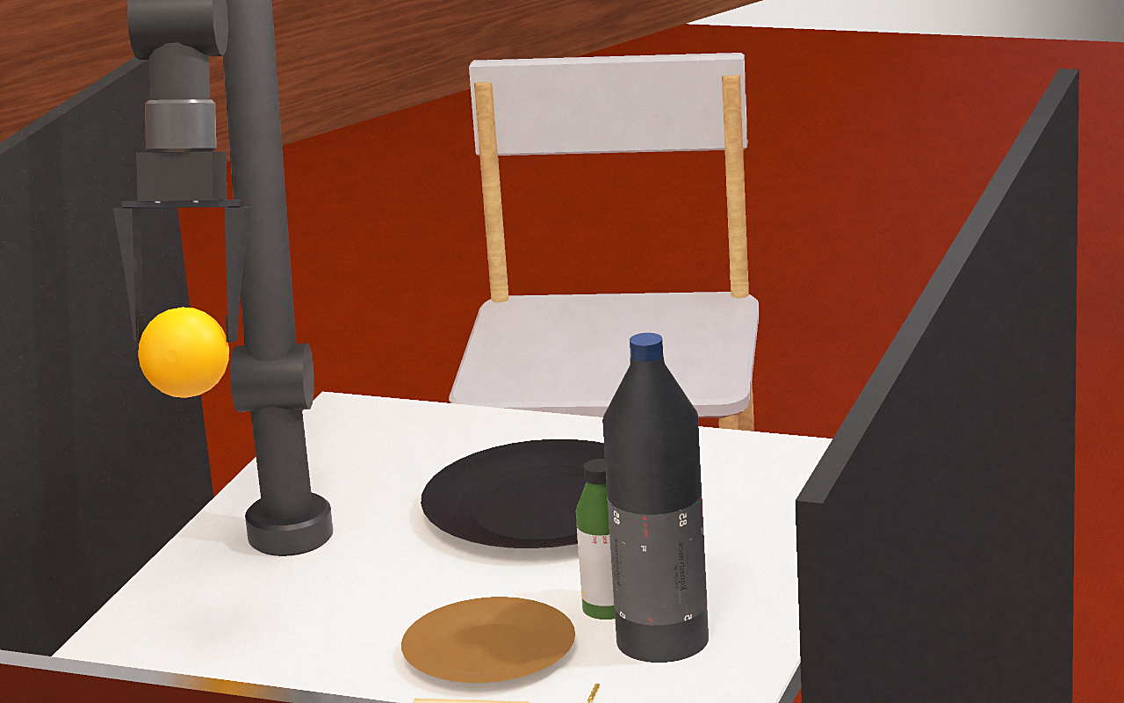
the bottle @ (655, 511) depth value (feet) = 8.3
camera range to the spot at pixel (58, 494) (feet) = 9.9
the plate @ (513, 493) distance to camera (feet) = 9.7
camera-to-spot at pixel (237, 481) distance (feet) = 9.9
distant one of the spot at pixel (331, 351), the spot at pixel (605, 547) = spot at pixel (331, 351)
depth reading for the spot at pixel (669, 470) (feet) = 8.3
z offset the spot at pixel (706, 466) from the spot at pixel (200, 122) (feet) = 2.0
